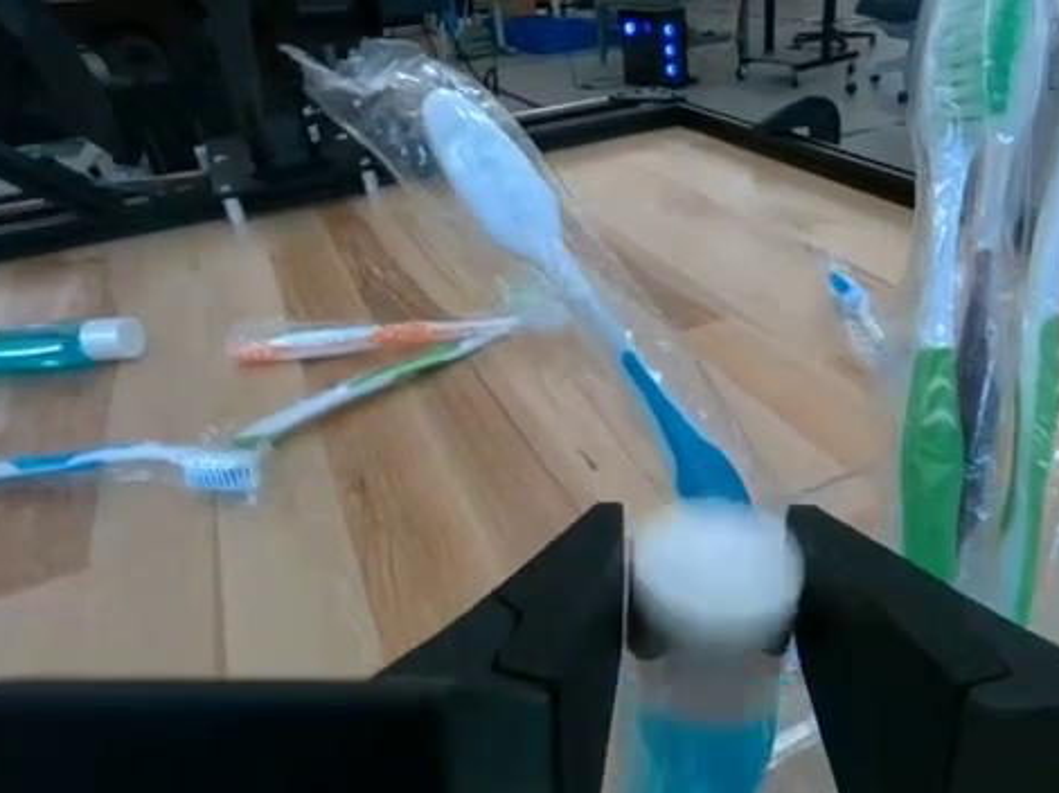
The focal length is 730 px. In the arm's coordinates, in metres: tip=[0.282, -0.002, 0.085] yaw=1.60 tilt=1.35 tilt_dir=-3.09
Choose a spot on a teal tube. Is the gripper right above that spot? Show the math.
Teal tube: at (699, 722)
Where the gripper would land: (706, 532)
Error right in the picture ≈ -0.004 m
Error up in the picture ≈ -0.024 m
Picture right, in the arm's axes = (cos(yaw), sin(yaw)) = (cos(1.60), sin(1.60)) = (-0.029, 1.000)
Picture up, in the arm's axes = (-sin(yaw), cos(yaw)) = (-1.000, -0.029)
Move = error right × picture right + error up × picture up = -0.004 × (-0.029, 1.000) + (-0.024) × (-1.000, -0.029) = (0.024, -0.003) m
Target = tip + move = (0.282, -0.002) + (0.024, -0.003) = (0.306, -0.005) m
Distance to move = √(0.024² + (-0.003)²) = 0.024 m
Lined up (within 0.02 m)? 0.024 ≥ 0.02, so no
